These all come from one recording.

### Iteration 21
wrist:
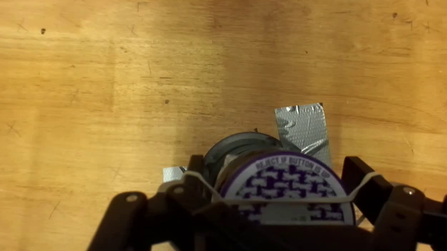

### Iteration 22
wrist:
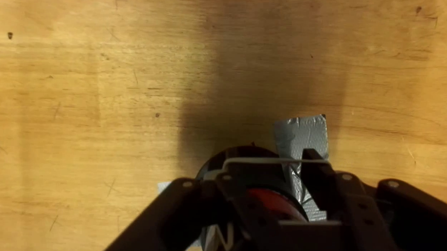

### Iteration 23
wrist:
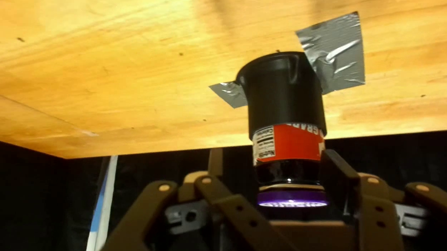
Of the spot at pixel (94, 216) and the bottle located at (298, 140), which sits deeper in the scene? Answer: spot at pixel (94, 216)
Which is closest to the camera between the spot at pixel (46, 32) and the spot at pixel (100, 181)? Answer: spot at pixel (46, 32)
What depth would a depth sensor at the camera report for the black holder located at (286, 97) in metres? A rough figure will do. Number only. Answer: 0.25
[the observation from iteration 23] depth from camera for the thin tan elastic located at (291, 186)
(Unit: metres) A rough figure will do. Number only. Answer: 0.23
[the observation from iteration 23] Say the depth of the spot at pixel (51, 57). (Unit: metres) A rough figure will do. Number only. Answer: 0.27
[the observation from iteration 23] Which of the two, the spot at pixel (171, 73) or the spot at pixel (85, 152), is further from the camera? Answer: spot at pixel (85, 152)
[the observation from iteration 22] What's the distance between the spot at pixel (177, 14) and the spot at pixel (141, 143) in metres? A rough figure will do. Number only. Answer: 0.12
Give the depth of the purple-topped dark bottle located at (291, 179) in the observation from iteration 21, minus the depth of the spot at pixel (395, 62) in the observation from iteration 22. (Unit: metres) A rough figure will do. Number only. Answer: -0.10
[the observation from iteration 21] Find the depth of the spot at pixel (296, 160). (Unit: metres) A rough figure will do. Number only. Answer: 0.14
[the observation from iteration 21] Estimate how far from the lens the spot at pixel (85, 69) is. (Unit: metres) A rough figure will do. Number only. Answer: 0.26
